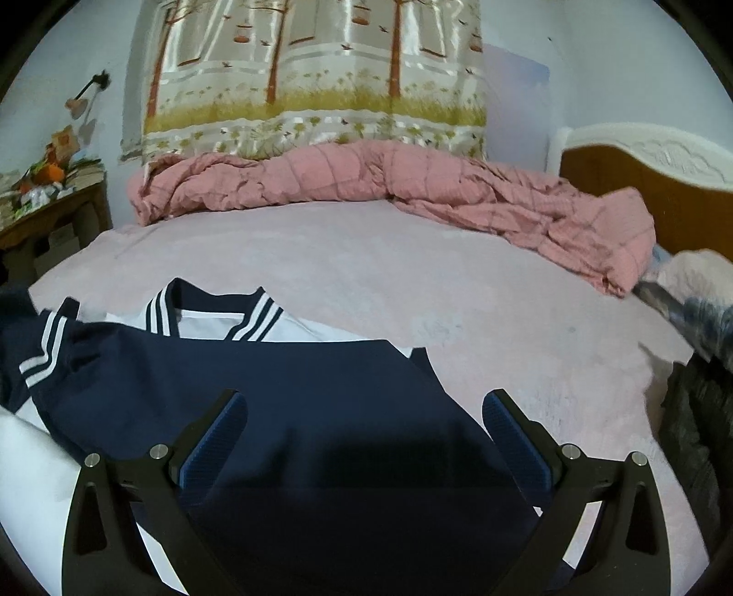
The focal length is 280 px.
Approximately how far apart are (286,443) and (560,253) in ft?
2.026

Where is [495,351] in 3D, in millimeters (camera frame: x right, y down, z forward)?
(135, 44, 269)

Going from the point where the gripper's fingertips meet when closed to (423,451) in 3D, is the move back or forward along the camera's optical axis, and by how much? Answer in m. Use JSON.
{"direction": "forward", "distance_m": 0.029}

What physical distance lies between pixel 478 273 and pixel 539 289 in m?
0.109

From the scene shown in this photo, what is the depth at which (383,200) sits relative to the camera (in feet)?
2.857

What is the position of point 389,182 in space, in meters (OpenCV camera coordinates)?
(0.073, -0.385, 0.794)

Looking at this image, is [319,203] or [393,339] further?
[319,203]

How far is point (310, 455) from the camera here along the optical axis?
6.18 inches

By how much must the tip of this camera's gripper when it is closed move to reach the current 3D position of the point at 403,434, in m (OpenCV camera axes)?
(0.024, 0.045, 0.041)

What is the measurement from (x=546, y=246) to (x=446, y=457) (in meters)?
0.560

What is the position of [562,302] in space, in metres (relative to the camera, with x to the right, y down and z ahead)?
(0.309, -0.010, 0.364)

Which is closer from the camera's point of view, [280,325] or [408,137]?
[280,325]

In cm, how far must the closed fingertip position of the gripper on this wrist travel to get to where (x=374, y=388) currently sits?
7.7

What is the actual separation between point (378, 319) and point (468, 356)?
0.107 m

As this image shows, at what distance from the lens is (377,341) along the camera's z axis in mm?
245

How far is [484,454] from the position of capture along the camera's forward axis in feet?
0.498

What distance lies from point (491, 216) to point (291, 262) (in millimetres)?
478

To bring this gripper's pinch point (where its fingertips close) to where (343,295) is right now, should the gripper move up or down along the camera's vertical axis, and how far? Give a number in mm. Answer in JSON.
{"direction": "up", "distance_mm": 53}

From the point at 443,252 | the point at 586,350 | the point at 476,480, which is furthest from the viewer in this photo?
the point at 443,252

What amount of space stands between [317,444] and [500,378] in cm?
17.3

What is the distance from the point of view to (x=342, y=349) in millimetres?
236

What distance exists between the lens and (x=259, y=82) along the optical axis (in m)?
0.843

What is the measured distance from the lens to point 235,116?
88.3 centimetres

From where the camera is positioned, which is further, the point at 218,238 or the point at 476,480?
the point at 218,238

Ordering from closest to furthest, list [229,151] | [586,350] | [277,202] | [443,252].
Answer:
[586,350]
[443,252]
[277,202]
[229,151]

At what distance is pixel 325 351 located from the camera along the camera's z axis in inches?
9.13

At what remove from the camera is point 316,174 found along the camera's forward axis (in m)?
0.786
